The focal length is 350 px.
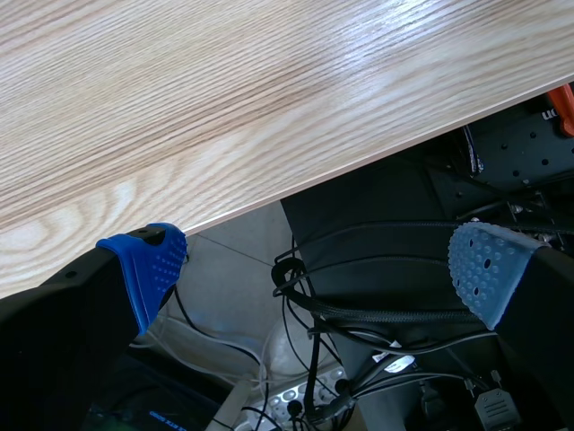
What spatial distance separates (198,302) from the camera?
93.2cm

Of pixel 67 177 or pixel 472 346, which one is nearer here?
pixel 67 177

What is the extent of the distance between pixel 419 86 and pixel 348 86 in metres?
0.03

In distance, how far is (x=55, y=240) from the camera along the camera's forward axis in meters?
0.18

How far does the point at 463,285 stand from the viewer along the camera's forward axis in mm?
107

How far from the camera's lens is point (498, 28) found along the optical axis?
0.15m

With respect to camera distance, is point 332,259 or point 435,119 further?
point 332,259

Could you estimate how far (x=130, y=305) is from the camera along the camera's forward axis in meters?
0.09

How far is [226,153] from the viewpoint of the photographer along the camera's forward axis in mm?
166

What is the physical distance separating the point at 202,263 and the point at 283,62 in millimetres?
822

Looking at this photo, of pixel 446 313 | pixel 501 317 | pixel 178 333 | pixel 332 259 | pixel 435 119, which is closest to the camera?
pixel 501 317

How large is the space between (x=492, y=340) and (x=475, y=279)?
31.8cm

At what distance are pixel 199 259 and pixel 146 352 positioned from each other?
286 millimetres

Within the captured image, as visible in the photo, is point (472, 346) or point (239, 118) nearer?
point (239, 118)

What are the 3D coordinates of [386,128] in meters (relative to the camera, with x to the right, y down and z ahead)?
(0.043, -0.042, 0.158)

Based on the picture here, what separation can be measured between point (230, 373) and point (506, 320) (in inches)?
36.50

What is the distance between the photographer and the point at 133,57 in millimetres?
174

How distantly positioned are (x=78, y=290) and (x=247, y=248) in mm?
850

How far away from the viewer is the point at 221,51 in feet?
0.55

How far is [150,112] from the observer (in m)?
0.17

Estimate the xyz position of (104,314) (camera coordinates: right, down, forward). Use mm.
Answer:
(-42, 21, 80)

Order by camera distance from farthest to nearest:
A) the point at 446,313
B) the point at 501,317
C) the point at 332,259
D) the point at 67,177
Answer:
1. the point at 332,259
2. the point at 446,313
3. the point at 67,177
4. the point at 501,317

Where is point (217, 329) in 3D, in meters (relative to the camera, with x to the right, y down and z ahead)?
(-0.189, 0.278, 0.924)
